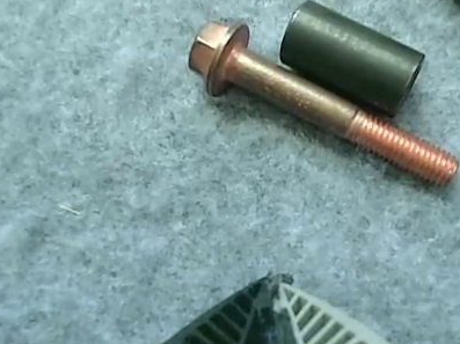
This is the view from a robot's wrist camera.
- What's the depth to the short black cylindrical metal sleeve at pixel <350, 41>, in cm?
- 13.2 centimetres
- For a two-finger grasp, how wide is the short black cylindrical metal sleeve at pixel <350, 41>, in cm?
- 1.8 centimetres
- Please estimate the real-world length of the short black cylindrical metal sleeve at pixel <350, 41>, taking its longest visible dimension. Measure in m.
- 0.035 metres
